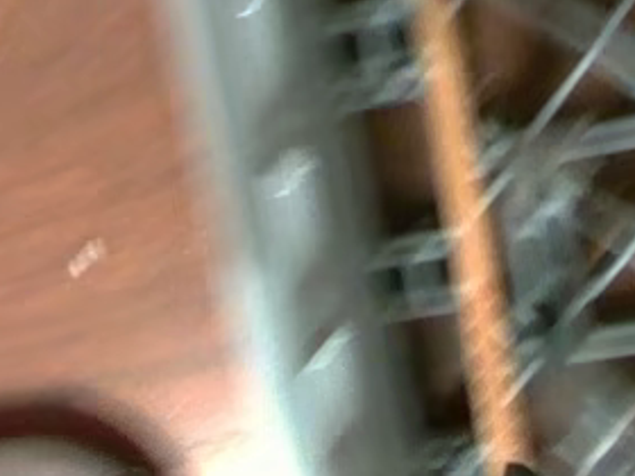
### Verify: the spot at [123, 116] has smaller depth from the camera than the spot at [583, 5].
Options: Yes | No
No

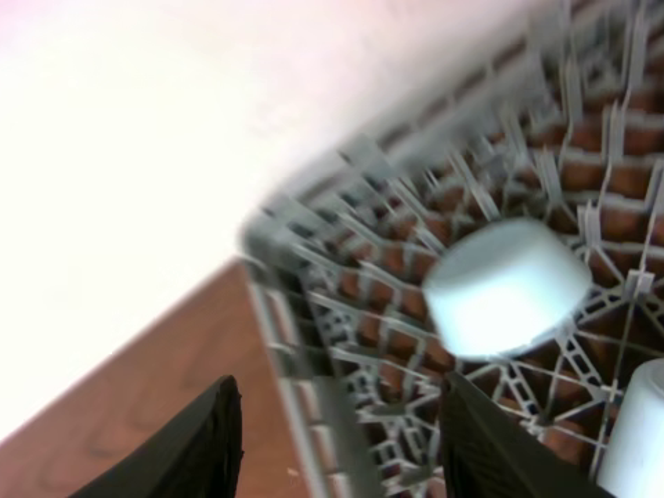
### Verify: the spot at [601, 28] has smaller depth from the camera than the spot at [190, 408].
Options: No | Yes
No

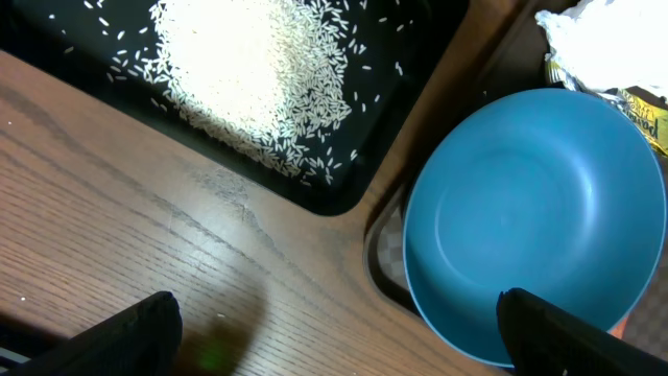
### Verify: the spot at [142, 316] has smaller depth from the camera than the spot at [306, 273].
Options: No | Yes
Yes

